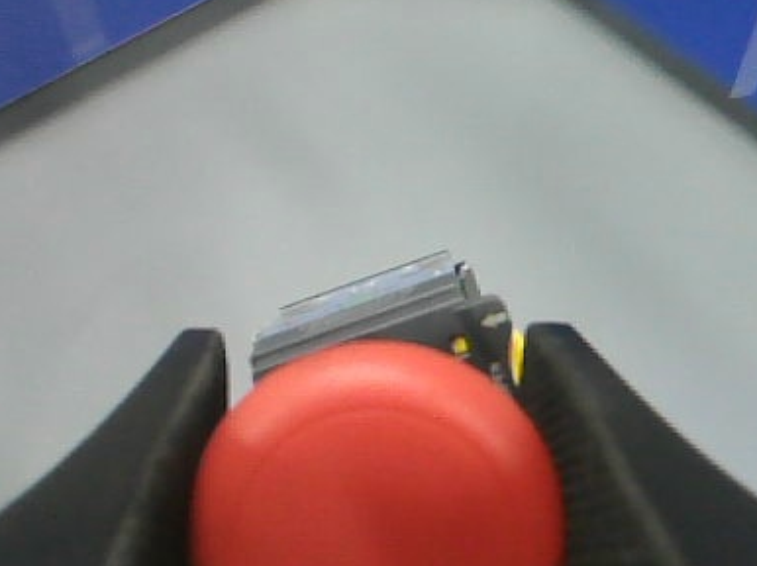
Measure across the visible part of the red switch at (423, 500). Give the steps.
Physical size ≈ 3.4 cm
Edge pixels: (195, 500), (561, 500)
Size in pixels = 561 − 195 = 366 px
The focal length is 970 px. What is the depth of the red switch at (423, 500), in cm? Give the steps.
Distance from the camera = focal length × physical size / size in pixels = 970 × 3.4 / 366 = 9.0 cm
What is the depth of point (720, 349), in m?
1.19
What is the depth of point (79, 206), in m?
1.36
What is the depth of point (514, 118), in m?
1.43
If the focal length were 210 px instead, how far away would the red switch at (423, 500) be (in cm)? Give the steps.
Distance from the camera = focal length × physical size / size in pixels = 210 × 3.4 / 366 = 2.0 cm
